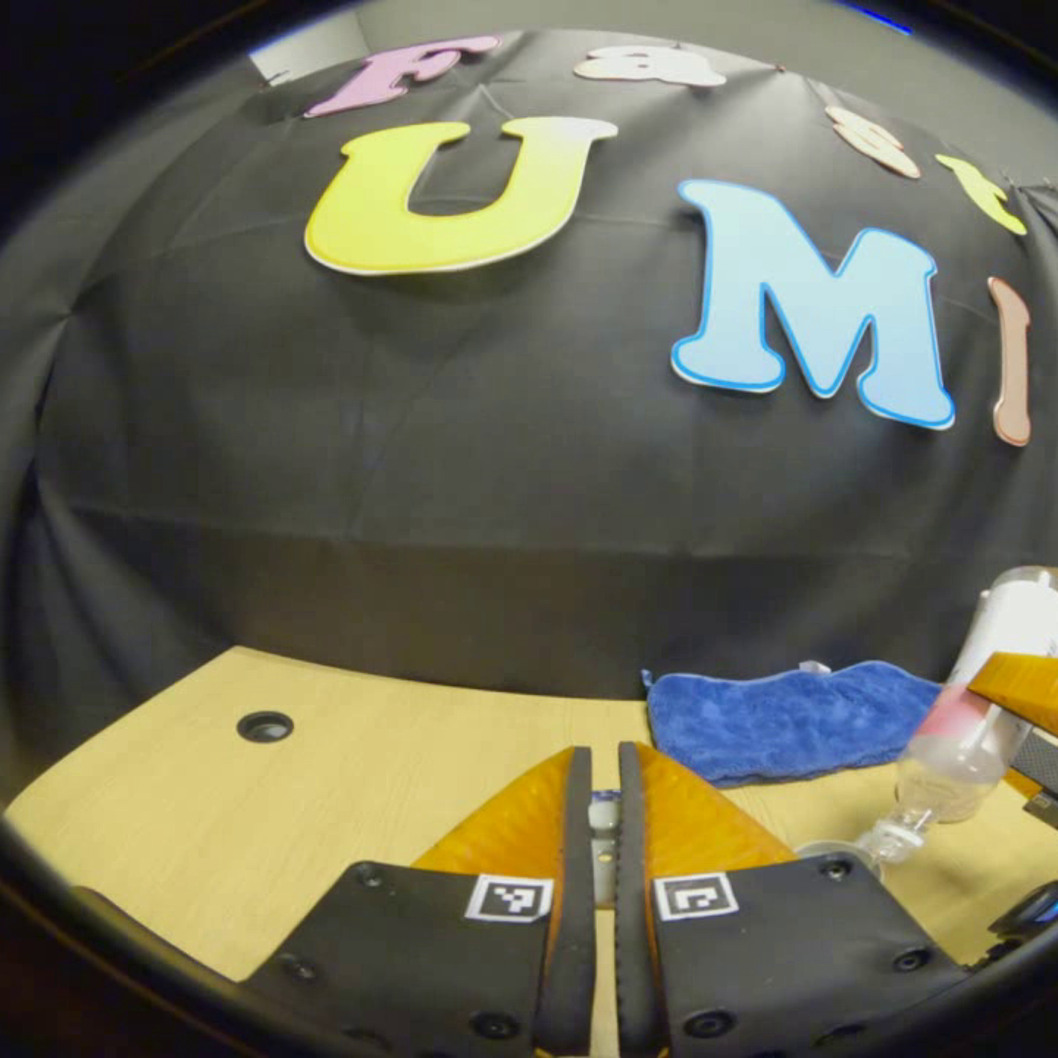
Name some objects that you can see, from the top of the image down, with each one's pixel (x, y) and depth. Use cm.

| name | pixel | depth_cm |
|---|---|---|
| blue letter M | [757, 250] | 41.2 |
| blue towel | [798, 723] | 41.1 |

